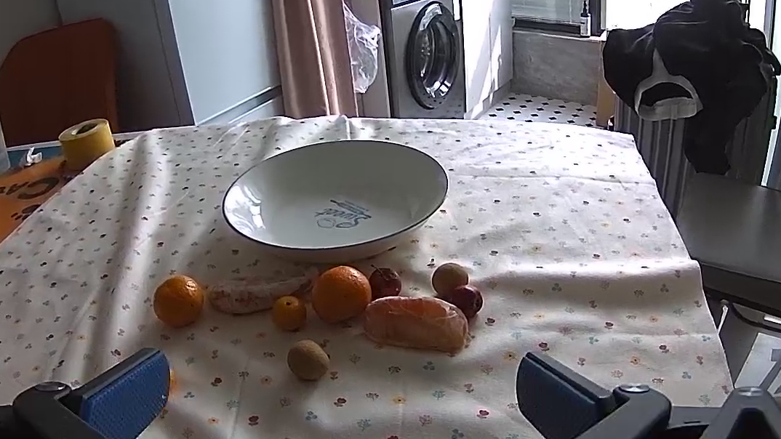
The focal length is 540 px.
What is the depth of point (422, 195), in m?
0.496
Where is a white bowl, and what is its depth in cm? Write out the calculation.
Position in the image: (331, 201)
Edge pixels: (223, 201), (443, 201)
Size in pixels = 443 - 223 = 220 px
Actual size ≈ 19.9 cm
Depth = focal length · actual size / size in pixels = 540 · 19.9 / 220 = 48.8 cm
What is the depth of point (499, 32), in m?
2.592
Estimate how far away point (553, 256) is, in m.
0.421
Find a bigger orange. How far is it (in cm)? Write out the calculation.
Position in the image: (343, 293)
Edge pixels: (313, 305), (369, 282)
Size in pixels = √((369 - 313)² + (305 - 282)²) = 61 px
Actual size ≈ 4.2 cm
Depth = focal length · actual size / size in pixels = 540 · 4.2 / 61 = 37.2 cm
